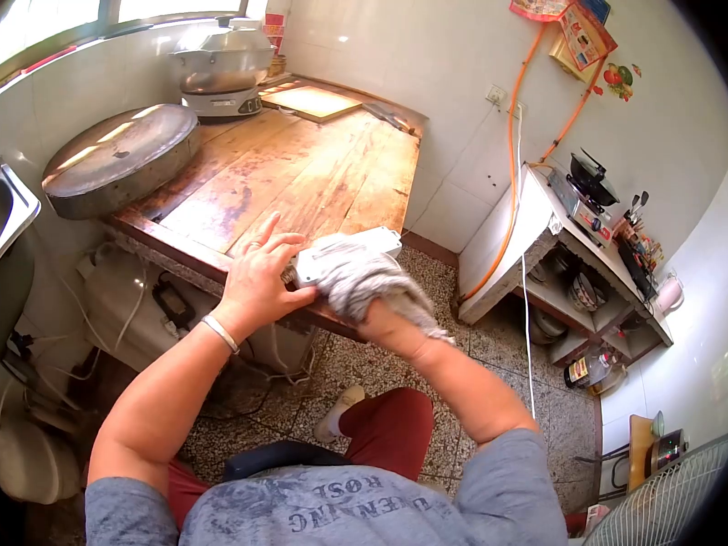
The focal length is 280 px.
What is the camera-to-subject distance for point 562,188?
0.96 meters

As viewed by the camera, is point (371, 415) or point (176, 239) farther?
point (371, 415)

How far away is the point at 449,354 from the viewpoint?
12.88 inches

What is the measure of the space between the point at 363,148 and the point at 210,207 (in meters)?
0.45

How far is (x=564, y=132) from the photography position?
1.00 meters

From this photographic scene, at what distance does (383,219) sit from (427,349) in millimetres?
282

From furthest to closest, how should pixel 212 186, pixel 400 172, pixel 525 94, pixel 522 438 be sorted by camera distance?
1. pixel 525 94
2. pixel 400 172
3. pixel 212 186
4. pixel 522 438

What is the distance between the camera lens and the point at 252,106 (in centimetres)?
65.4

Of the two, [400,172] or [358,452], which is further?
[400,172]

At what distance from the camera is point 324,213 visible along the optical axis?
487mm

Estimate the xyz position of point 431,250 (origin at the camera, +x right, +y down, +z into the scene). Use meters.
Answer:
(0.402, -0.132, 1.632)

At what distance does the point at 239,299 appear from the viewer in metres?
0.30

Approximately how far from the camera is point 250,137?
59.9 centimetres

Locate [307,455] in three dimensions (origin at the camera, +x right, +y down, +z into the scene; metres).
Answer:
(-0.094, 0.321, 0.408)

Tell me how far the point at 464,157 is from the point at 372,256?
1166 mm

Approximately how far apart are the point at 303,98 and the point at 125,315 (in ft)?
2.89

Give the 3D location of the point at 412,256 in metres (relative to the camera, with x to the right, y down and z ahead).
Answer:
(0.269, -0.089, 1.531)

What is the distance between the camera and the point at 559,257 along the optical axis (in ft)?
4.11

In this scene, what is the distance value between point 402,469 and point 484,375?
0.29 meters

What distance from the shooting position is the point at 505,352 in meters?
1.37

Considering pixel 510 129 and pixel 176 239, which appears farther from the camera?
pixel 510 129

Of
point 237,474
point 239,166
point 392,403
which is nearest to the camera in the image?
point 237,474

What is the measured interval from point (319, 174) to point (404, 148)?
14.43 inches
